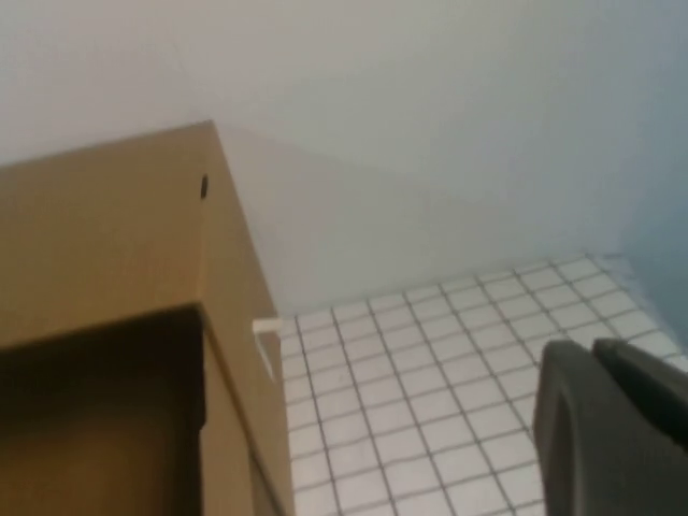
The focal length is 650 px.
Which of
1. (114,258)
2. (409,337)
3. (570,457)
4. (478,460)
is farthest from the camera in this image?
(409,337)

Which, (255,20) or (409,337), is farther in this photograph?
(409,337)

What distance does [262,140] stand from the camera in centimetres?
68.6

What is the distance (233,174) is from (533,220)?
366mm

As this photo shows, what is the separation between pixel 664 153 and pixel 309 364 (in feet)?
1.582

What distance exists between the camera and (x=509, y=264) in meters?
0.829

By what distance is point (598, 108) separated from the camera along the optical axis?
71.7 cm

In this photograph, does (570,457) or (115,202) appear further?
(115,202)

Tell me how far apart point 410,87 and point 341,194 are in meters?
0.140

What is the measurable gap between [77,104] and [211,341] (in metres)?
0.336

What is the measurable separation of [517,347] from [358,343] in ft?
0.600

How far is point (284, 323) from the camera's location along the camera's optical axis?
837mm

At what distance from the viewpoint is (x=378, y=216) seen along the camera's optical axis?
2.501 feet

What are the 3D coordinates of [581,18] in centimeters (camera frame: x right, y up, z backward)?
(24.6, 24.7, -65.6)

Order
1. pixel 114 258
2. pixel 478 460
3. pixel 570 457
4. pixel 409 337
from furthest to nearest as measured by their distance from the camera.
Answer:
pixel 409 337
pixel 478 460
pixel 114 258
pixel 570 457

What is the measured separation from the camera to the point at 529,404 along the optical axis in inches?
25.64

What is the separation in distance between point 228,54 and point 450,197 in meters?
0.299

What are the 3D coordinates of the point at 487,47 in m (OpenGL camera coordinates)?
(0.154, 0.220, -0.661)

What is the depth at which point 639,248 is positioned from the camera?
2.748ft

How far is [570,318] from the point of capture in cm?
74.3

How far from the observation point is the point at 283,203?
73.4cm

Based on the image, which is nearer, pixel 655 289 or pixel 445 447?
pixel 445 447

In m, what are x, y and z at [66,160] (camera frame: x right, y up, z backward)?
(-0.276, 0.108, -0.672)
